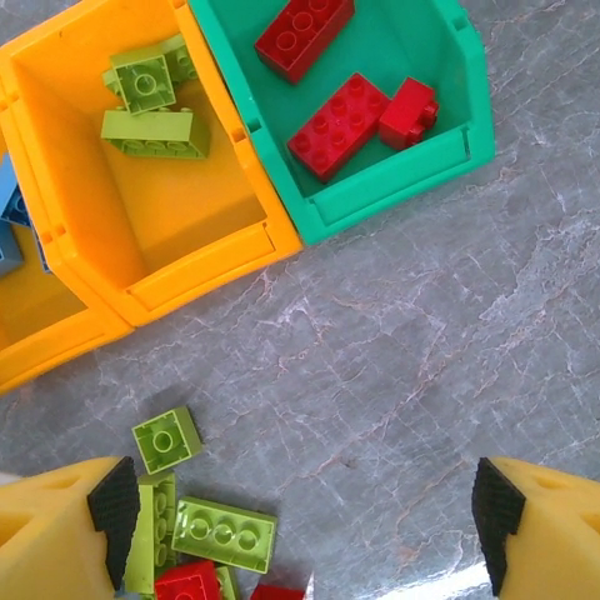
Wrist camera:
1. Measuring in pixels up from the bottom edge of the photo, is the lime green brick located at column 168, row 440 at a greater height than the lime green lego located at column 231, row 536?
yes
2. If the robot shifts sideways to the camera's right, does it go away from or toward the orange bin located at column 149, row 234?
away from
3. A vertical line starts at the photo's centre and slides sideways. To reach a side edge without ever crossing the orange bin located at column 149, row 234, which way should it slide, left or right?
right
